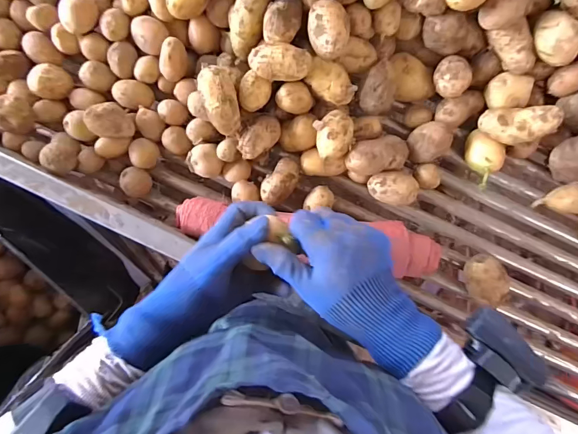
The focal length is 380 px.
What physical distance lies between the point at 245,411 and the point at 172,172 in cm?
33.7

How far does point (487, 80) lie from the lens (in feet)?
1.502

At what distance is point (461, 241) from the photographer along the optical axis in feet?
1.627

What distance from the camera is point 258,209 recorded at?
1.260 ft

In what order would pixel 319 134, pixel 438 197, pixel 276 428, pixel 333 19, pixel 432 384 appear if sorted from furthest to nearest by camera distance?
1. pixel 438 197
2. pixel 319 134
3. pixel 333 19
4. pixel 432 384
5. pixel 276 428

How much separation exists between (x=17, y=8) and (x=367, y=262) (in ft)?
1.696

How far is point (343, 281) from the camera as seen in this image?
0.314 m

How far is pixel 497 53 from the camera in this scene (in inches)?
17.39

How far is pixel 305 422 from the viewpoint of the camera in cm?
22.8

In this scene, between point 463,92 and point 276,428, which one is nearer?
point 276,428

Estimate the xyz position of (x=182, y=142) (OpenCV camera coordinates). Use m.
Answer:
(-0.131, -0.091, 0.464)

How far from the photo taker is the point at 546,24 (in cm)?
41.8

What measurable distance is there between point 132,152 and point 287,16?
0.786ft

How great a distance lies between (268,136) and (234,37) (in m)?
0.118

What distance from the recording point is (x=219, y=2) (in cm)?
43.1

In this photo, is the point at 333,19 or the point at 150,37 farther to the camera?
the point at 150,37

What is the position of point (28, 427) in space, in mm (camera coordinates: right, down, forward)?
(-179, 145, 260)

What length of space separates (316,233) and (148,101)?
0.298 metres

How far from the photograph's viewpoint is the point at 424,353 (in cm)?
31.4

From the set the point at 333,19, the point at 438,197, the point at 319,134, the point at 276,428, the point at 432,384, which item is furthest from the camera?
the point at 438,197

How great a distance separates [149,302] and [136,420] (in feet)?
0.370

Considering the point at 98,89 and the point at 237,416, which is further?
the point at 98,89

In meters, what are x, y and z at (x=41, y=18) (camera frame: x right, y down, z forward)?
(-0.302, -0.242, 0.461)
